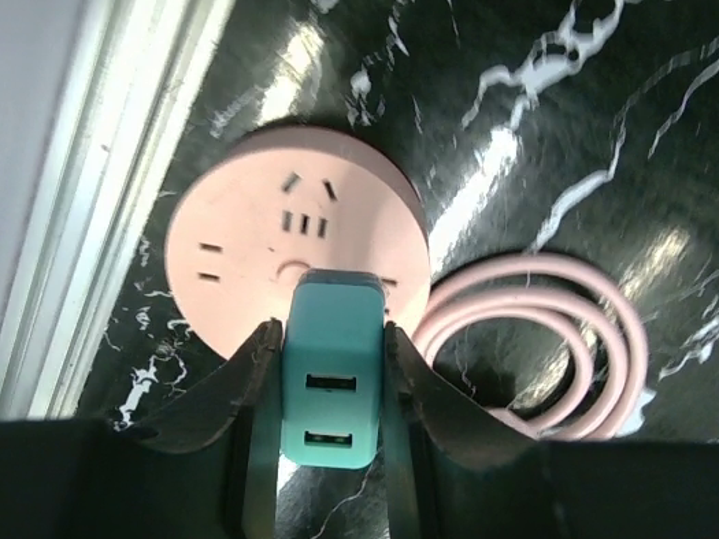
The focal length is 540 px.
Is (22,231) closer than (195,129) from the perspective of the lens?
No

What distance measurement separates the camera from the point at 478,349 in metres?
0.244

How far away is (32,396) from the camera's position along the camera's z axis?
0.285 metres

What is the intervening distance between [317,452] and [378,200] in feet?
0.280

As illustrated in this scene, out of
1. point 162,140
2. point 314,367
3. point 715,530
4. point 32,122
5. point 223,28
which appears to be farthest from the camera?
point 32,122

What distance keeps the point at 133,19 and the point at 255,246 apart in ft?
0.368

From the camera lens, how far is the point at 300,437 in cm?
13.8

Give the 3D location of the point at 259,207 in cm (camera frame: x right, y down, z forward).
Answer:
(-3.5, -2.2, 18.6)

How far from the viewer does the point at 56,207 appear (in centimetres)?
27.2

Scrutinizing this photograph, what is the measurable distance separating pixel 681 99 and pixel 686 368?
0.123 metres

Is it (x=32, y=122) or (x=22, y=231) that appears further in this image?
(x=22, y=231)

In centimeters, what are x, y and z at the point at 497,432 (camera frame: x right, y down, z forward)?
(1.9, 2.3, 7.6)

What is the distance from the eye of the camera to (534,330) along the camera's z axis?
237mm

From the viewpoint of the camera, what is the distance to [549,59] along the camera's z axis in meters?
0.186

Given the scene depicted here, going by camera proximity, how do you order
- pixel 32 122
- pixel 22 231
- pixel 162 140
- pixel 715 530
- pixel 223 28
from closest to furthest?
pixel 715 530
pixel 223 28
pixel 162 140
pixel 32 122
pixel 22 231

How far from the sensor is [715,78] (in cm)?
18.7

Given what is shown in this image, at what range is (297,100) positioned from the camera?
7.75 inches

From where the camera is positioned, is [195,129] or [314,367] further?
[195,129]

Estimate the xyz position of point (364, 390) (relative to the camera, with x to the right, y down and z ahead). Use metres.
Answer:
(0.001, 0.031, 0.135)

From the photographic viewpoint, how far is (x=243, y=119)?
0.201m

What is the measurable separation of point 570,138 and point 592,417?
5.09 inches

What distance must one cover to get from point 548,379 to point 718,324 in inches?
2.92

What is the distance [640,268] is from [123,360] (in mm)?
240
